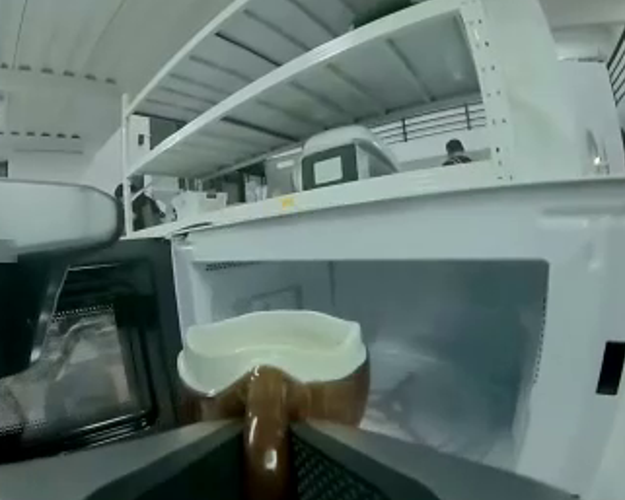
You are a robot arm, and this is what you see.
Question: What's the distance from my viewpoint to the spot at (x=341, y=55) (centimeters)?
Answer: That's 75.6 centimeters.

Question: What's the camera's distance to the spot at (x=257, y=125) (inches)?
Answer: Close to 50.6 inches.

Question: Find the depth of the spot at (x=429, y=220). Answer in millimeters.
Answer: Somewhere near 133 millimeters.

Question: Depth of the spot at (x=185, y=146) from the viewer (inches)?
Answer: It's roughly 54.2 inches from the lens.

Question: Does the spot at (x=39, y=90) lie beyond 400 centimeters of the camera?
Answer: No

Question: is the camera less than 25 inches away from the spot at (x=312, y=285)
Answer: Yes

